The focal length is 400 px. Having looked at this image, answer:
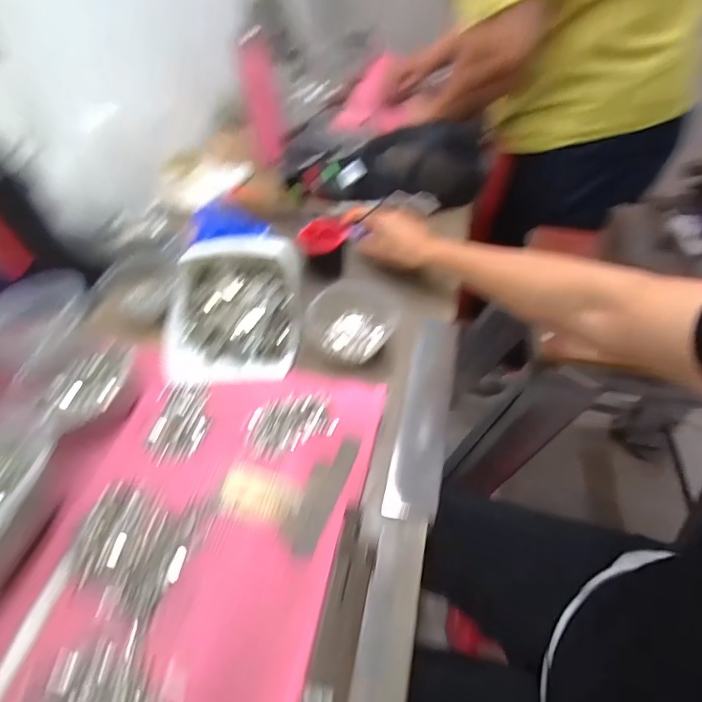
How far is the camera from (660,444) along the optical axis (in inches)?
43.06

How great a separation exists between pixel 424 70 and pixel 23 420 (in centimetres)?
111.9

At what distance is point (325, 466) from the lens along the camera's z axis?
39.1cm

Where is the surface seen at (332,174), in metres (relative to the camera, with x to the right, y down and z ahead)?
(-0.032, -0.309, 0.694)

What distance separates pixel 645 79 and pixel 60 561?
3.125 feet

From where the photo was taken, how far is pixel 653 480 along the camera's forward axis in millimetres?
1070

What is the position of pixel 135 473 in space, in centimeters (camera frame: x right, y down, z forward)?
(-20.8, 11.8, 38.3)

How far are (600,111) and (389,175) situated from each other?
0.354 meters

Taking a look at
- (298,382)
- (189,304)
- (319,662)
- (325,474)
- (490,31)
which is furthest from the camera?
(490,31)

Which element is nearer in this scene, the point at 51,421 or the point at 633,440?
the point at 51,421

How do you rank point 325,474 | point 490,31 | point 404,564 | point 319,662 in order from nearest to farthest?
point 319,662, point 404,564, point 325,474, point 490,31

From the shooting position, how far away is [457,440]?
1.126 metres

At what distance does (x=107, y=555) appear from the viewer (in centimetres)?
34.0

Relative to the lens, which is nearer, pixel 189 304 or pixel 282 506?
pixel 282 506

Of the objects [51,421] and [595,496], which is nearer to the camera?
[51,421]

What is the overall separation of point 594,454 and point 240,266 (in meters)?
1.135

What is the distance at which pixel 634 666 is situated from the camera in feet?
1.140

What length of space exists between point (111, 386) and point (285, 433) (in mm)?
185

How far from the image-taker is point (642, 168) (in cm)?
67.1

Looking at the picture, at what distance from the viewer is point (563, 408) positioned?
59.3 cm

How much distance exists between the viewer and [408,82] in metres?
1.078

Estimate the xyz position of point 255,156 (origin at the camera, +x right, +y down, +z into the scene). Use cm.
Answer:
(-23.1, -47.3, 96.4)

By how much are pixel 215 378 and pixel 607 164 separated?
730 mm
